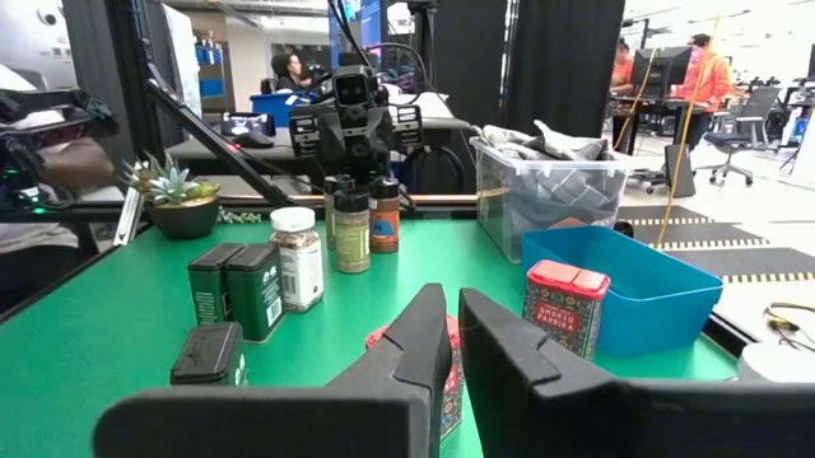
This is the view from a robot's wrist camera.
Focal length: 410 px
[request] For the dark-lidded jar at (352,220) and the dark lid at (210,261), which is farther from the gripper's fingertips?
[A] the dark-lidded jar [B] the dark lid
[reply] A
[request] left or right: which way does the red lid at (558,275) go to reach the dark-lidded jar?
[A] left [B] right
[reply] A
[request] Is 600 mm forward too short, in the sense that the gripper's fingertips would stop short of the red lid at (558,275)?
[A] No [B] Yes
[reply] A
